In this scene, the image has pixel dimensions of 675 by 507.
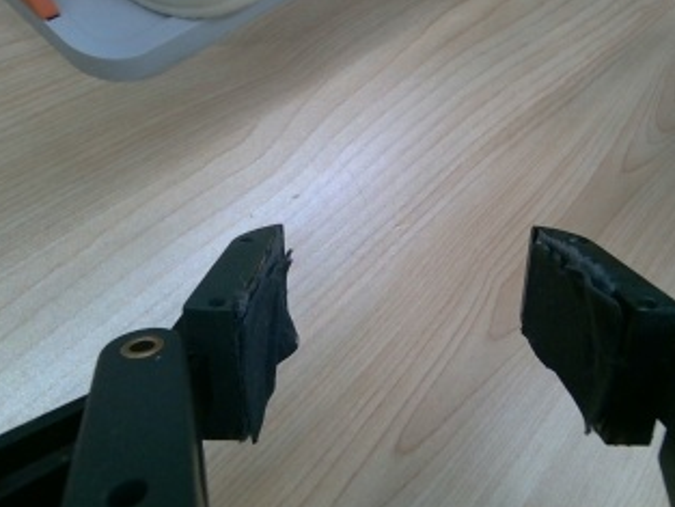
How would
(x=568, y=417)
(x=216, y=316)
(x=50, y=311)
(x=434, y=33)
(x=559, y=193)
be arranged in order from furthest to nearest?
(x=434, y=33) → (x=559, y=193) → (x=568, y=417) → (x=50, y=311) → (x=216, y=316)

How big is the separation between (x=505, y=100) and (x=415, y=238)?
9.9cm

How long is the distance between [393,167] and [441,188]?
23mm

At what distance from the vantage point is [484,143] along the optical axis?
0.222 metres

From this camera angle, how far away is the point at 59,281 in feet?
0.521

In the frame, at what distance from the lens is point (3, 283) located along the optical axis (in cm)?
15.5

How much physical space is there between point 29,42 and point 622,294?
221 millimetres

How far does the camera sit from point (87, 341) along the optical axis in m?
0.154

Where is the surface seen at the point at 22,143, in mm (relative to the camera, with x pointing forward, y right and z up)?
(173, -113, 40)

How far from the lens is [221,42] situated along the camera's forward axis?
20.9 cm

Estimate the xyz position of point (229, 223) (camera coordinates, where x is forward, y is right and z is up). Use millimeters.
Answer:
(179, -40, 11)

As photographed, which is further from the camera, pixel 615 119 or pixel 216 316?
pixel 615 119

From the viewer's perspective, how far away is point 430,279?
189 mm

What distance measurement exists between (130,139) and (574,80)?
229 mm

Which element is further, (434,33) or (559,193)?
(434,33)

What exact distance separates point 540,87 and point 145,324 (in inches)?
8.80

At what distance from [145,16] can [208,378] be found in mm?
177

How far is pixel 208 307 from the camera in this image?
0.229ft

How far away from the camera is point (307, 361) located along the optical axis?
167mm

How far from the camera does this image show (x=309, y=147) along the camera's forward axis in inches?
7.84

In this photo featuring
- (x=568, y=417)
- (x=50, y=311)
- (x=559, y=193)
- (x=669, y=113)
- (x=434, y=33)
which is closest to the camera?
(x=50, y=311)

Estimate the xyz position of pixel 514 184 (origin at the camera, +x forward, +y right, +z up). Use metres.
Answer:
(0.217, 0.084, 0.033)

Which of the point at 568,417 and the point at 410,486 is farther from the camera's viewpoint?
the point at 568,417
